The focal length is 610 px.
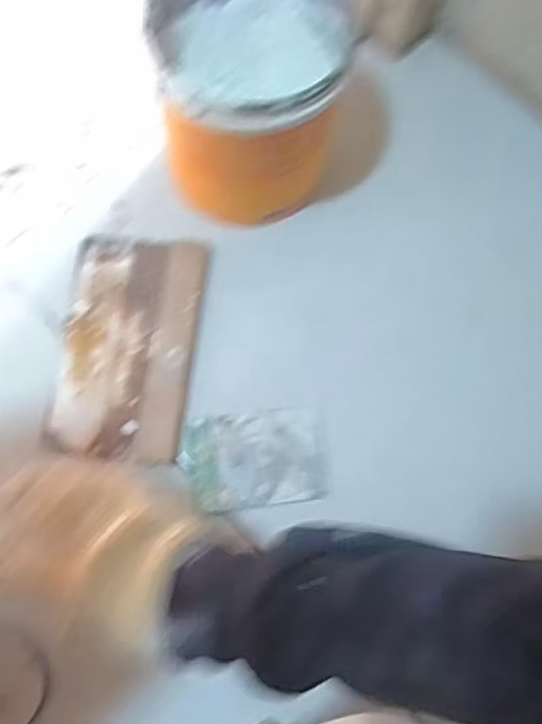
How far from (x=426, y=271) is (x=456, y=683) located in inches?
16.20

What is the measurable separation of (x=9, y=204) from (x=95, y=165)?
3.52 inches

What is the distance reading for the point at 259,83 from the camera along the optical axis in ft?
1.773

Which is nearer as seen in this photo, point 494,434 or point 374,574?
point 374,574

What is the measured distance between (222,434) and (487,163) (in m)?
0.380

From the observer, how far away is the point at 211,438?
51.3 centimetres

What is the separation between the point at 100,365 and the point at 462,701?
1.227 feet

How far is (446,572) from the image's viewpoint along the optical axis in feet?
0.981

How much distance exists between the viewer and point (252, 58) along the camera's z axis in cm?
52.8

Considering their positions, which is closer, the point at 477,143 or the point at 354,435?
the point at 354,435

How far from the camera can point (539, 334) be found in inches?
22.97

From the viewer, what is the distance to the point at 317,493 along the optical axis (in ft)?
1.668

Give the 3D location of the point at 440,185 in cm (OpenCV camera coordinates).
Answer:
(16.6, -17.4, 62.7)

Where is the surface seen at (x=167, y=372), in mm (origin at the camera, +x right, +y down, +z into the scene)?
(-89, 10, 519)

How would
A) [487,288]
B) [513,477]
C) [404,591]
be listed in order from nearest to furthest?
[404,591] → [513,477] → [487,288]

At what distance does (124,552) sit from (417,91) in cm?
53.2

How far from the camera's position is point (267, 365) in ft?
1.902

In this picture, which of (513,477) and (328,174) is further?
(328,174)

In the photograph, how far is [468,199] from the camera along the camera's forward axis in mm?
622

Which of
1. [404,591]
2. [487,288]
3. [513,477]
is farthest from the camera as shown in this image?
[487,288]

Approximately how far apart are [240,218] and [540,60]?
31.7 centimetres

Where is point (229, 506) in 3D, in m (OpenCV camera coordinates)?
(-0.034, 0.120, 0.498)

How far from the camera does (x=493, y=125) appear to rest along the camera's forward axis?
0.638m
